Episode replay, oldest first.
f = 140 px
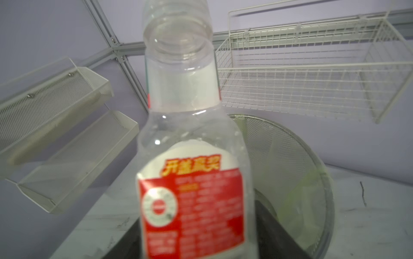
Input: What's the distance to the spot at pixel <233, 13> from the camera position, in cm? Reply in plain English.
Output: The distance from the camera to the spot at pixel <233, 13> is 33.5 cm.
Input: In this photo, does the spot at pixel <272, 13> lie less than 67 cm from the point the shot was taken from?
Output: yes
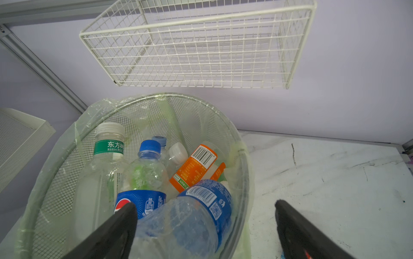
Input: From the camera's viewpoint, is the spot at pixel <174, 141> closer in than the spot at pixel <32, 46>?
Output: yes
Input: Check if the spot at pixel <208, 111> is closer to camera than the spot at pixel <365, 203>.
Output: yes
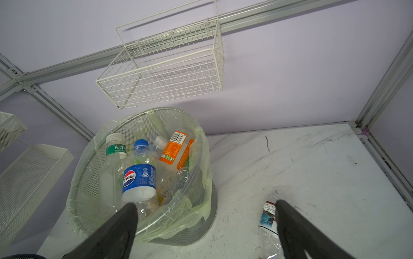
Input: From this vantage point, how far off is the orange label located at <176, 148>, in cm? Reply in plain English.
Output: The orange label located at <176, 148> has a depth from the camera of 32.7 cm.
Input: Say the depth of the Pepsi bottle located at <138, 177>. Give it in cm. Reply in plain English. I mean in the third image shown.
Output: From where the picture was taken, the Pepsi bottle located at <138, 177> is about 25.0 cm away.
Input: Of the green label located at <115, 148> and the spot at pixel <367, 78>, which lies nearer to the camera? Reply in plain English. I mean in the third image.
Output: Of the spot at pixel <367, 78> and the green label located at <115, 148>, the one nearer the lens is the green label located at <115, 148>.
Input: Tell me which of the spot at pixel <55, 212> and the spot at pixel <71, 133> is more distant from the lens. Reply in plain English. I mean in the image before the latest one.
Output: In terms of distance to the camera, between the spot at pixel <55, 212> and the spot at pixel <71, 133> the larger belongs to the spot at pixel <71, 133>.
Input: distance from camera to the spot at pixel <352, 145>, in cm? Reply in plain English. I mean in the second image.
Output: From the look of it, the spot at pixel <352, 145> is 44.3 cm from the camera.
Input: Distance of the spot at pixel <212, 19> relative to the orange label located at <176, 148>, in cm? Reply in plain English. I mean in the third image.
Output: The distance of the orange label located at <176, 148> from the spot at pixel <212, 19> is about 29.7 cm.
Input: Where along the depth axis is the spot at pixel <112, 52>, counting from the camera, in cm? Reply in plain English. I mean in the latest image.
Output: The spot at pixel <112, 52> lies at roughly 42.5 cm from the camera.
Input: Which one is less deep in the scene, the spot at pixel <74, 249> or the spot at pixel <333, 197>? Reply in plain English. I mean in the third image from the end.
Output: Comparing the spot at pixel <74, 249> and the spot at pixel <333, 197>, the smaller distance from the camera belongs to the spot at pixel <333, 197>.
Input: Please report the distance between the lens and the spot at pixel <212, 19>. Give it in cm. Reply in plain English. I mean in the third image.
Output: From the lens, the spot at pixel <212, 19> is about 34.7 cm away.
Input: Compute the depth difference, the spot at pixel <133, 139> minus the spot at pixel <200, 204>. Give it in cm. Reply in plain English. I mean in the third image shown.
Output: Measured from the camera, the spot at pixel <133, 139> sits behind the spot at pixel <200, 204> by 15.5 cm.
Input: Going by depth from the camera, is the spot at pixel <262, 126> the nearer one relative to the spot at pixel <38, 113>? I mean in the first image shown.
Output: yes
